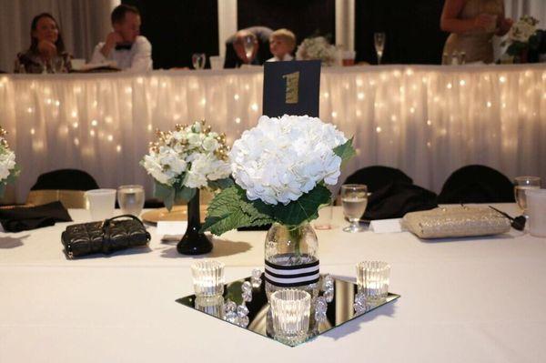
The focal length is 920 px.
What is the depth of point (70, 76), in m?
4.009
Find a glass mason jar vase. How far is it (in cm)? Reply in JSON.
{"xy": [291, 258], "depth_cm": 174.2}
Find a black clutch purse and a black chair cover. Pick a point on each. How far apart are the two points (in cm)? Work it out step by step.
Black clutch purse: pixel (104, 236), depth ≈ 209.5 cm
Black chair cover: pixel (477, 186), depth ≈ 326.6 cm
Difference in the image plane ≈ 112.1 cm
Depth difference = 326.6 - 209.5 = 117.1 cm
Distance = sqrt(difference in the image plane^2 + depth difference^2) = sqrt(112.1^2 + 117.1^2) = 162.1 cm
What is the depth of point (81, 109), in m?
4.058
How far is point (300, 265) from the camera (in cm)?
171.1
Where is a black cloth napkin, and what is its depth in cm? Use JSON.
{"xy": [399, 201], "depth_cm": 244.5}
